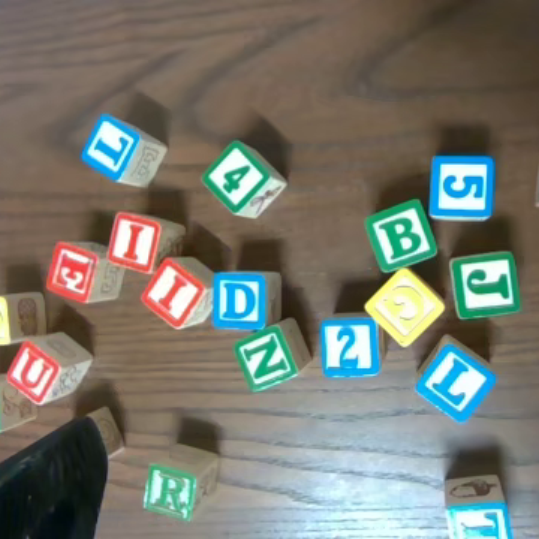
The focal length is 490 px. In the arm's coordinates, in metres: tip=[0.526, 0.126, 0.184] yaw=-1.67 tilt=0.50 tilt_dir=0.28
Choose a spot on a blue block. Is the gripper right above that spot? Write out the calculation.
Blue block: at (116, 136)
Going straight down, the gripper lands at: (396, 346)
Gap right in the image ≈ -0.160 m
Gap up in the image ≈ 0.115 m
Image right, in the arm's axes = (cos(yaw), sin(yaw)) = (cos(-1.67), sin(-1.67)) = (-0.099, -0.995)
Image up, in the arm's axes = (-sin(yaw), cos(yaw)) = (0.995, -0.099)
Move = gap right · image right + gap up · image up = -0.160 · (-0.099, -0.995) + 0.115 · (0.995, -0.099) = (0.130, 0.148) m
Goal = tip + move = (0.526, 0.126) + (0.130, 0.148) = (0.656, 0.274) m
Length of the move = √(0.130² + 0.148²) = 0.197 m
Lined up (within 0.02 m)? 0.197 ≥ 0.02, so no
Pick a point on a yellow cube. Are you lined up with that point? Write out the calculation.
Yellow cube: at (404, 306)
Going straight down, the gripper lands at: (396, 346)
Gap right in the image ≈ 0.004 m
Gap up in the image ≈ 0.020 m
Image right, in the arm's axes = (cos(yaw), sin(yaw)) = (cos(-1.67), sin(-1.67)) = (-0.099, -0.995)
Image up, in the arm's axes = (-sin(yaw), cos(yaw)) = (0.995, -0.099)
Move = gap right · image right + gap up · image up = 0.004 · (-0.099, -0.995) + 0.020 · (0.995, -0.099) = (0.020, -0.006) m
Goal = tip + move = (0.526, 0.126) + (0.020, -0.006) = (0.546, 0.120) m
Length of the move = √(0.020² + (-0.006)²) = 0.021 m
Lined up (within 0.02 m)? 0.021 ≥ 0.02, so no
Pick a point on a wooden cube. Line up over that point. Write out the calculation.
Wooden cube: at (5, 316)
Going straight down, the gripper lands at: (396, 346)
Gap right in the image ≈ -0.239 m
Gap up in the image ≈ 0.010 m
Image right, in the arm's axes = (cos(yaw), sin(yaw)) = (cos(-1.67), sin(-1.67)) = (-0.099, -0.995)
Image up, in the arm's axes = (-sin(yaw), cos(yaw)) = (0.995, -0.099)
Move = gap right · image right + gap up · image up = -0.239 · (-0.099, -0.995) + 0.010 · (0.995, -0.099) = (0.034, 0.237) m
Goal = tip + move = (0.526, 0.126) + (0.034, 0.237) = (0.560, 0.363) m
Length of the move = √(0.034² + 0.237²) = 0.239 m
Lined up before moving (within 0.02 m)? 0.239 ≥ 0.02, so no
